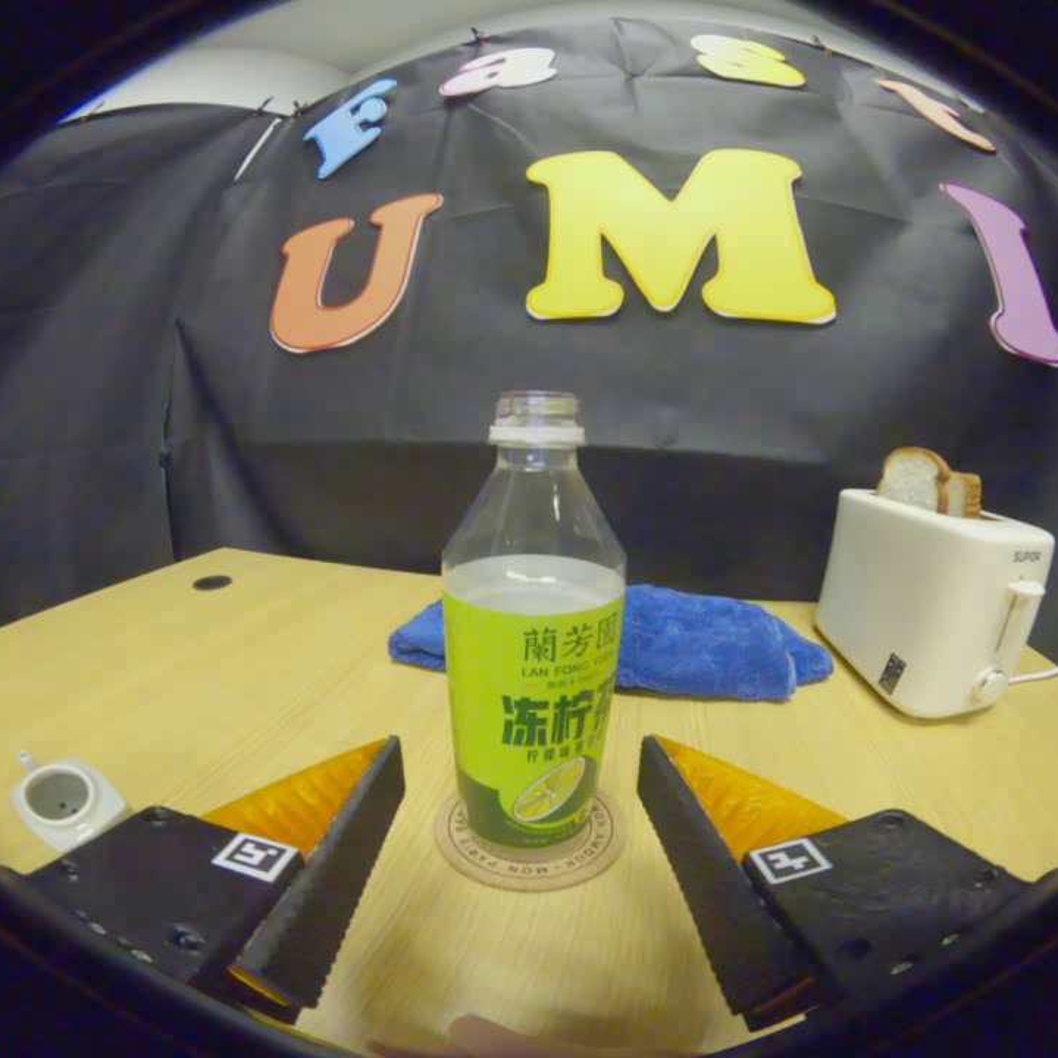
> Suppose the bottle located at <535, 556> stays put and the white toaster is blown away from it. Would the white toaster drift to the right in the photo?
yes
> Which direction, right or left, in the image should the bottle located at <535, 556> be carried to place it onto the white toaster?
right
> Which vertical rule-of-thirds line is the blue cloth located at <706, 648> nearer to: right or left?
right
> Adding atmospheric haze in post, where far objects fade toward gray, which of the white toaster or the bottle located at <535, 556> would fade more toward gray?
the white toaster
